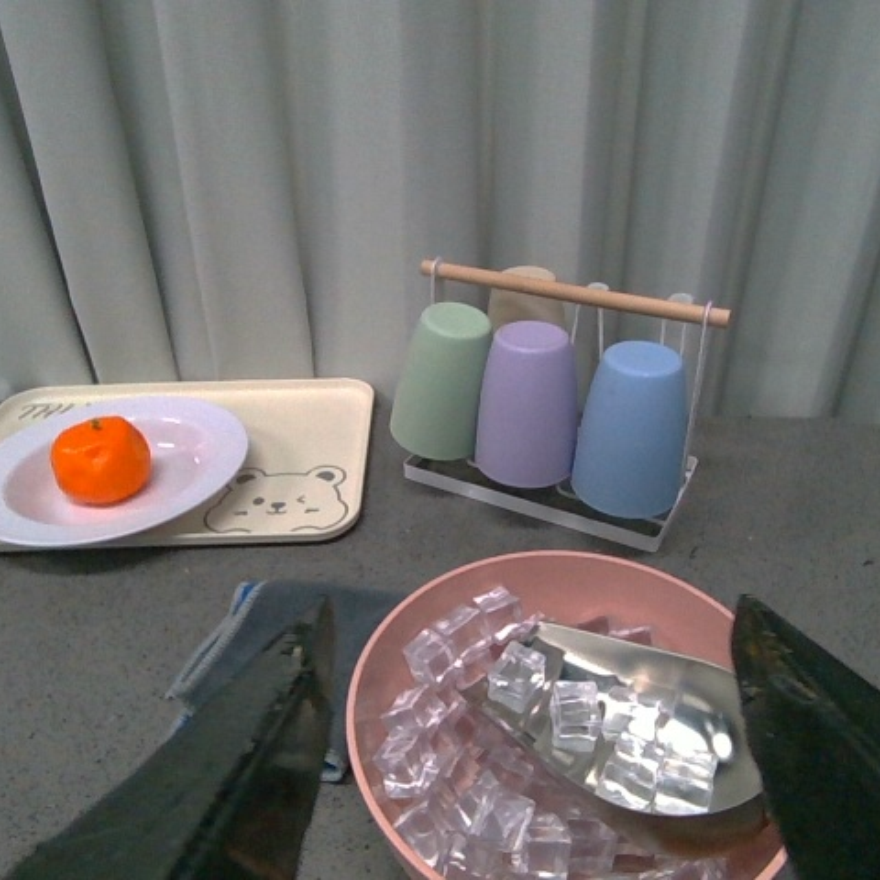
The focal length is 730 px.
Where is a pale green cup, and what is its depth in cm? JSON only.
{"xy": [435, 402], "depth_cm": 55.8}
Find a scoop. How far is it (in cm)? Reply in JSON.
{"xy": [708, 723], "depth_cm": 31.3}
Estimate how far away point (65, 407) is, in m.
0.751
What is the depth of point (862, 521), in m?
0.596
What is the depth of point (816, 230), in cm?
67.2
